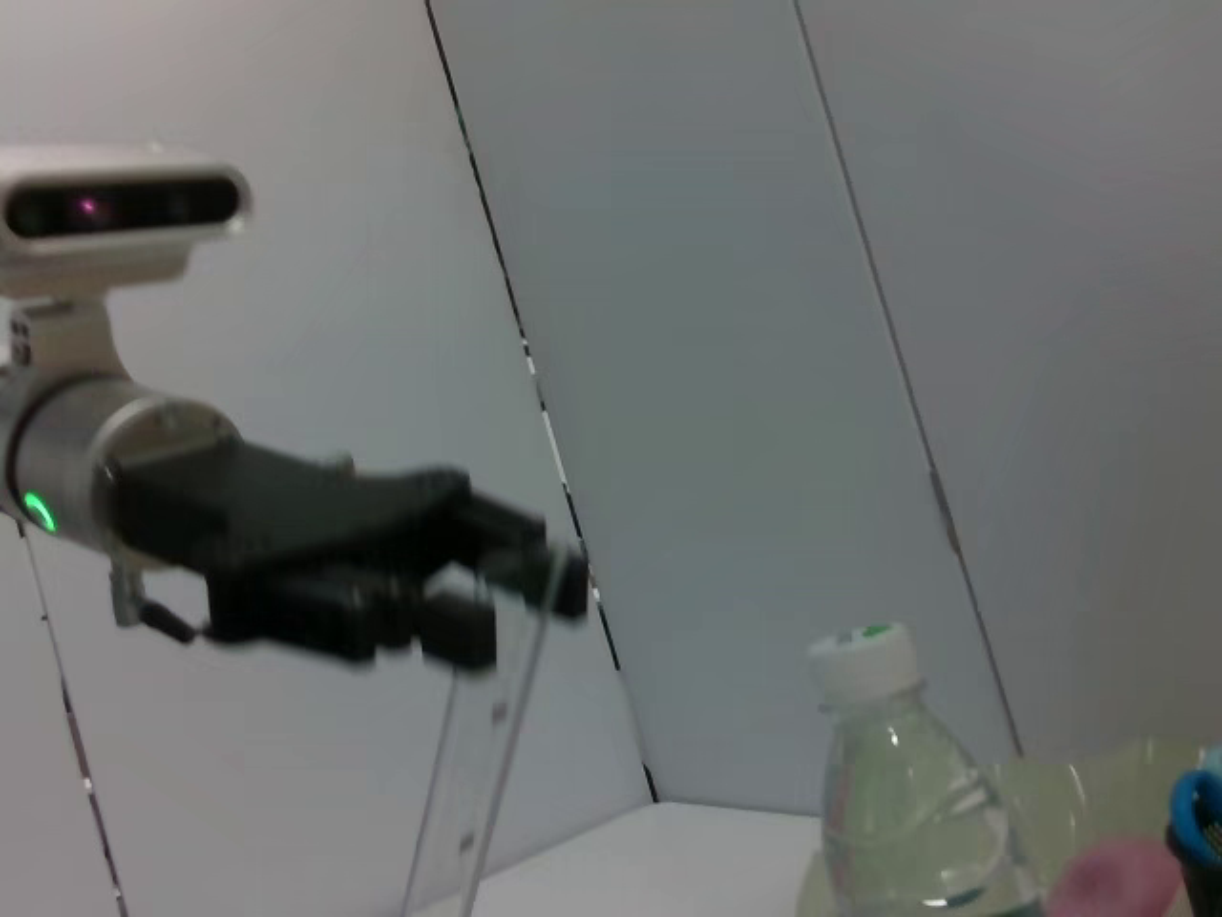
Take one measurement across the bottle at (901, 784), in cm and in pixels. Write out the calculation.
Actual span ≈ 4.7 cm
Edges: (823, 806), (976, 765)
Apparent span = √((976 - 823)² + (806 - 765)²) = 158 px
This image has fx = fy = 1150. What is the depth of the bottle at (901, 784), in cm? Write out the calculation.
Distance = focal length · actual span / apparent span = 1150 · 4.7 / 158 = 34.2 cm
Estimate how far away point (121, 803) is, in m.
0.798
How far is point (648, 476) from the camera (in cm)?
87.7
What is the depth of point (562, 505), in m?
0.981
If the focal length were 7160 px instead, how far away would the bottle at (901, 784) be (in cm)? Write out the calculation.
Distance = focal length · actual span / apparent span = 7160 · 4.7 / 158 = 213.0 cm
